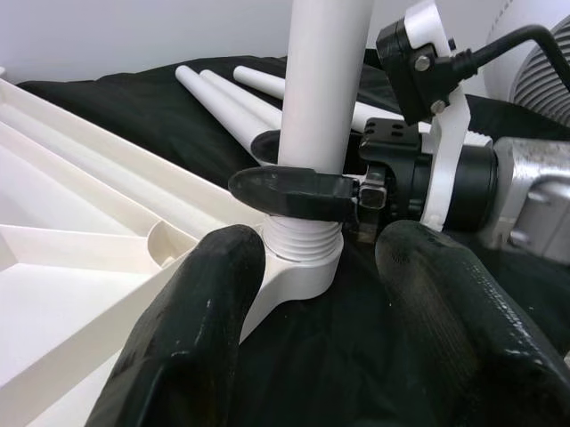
Point [508, 154] and the corner socket at [298, 268]: which of them is farther from the lens? Answer: corner socket at [298, 268]
Point [257, 322] and point [471, 257]: which of them is farther from the lens? Answer: point [257, 322]
Point [199, 271] and point [296, 348]: which of them is farther from the lens? Answer: point [296, 348]
In this image, is point [378, 150] over 10 centimeters away from the camera? Answer: yes
For this image, determine the depth of point [382, 376]. (Unit: cm) Leave out the unit. Answer: 18.4
How far from the corner socket at [298, 268] is point [508, 154], in cm? Leave out the unit. Answer: 11.7
How long would a straight line from point [199, 271] to point [296, 348] be, in cm? Leave out the unit. Answer: 13.9
